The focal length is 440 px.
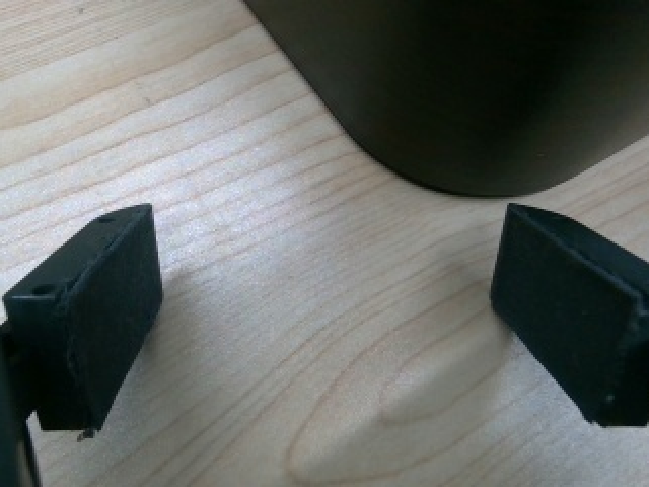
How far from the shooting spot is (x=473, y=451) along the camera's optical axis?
90 millimetres

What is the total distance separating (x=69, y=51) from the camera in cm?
12.8

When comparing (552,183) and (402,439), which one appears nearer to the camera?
(402,439)

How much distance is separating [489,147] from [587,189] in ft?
0.137

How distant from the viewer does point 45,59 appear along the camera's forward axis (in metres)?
0.126

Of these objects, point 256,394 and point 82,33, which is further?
point 82,33

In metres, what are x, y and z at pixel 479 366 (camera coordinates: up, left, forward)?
(-0.027, -0.033, 0.097)

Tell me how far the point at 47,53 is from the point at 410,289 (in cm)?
12.6

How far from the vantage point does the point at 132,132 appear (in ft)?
0.383

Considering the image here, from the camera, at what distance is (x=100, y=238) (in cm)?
7.3

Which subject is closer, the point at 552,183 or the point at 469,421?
the point at 469,421

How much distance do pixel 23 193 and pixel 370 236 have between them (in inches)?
3.49

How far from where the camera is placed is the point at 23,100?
0.392 feet

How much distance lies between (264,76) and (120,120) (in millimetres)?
43

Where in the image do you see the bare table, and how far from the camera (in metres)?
(274,335), 0.097 metres

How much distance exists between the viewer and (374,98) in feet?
0.329

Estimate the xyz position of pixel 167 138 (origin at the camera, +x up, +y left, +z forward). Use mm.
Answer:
(28, 43, 117)

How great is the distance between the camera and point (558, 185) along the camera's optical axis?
0.118 metres
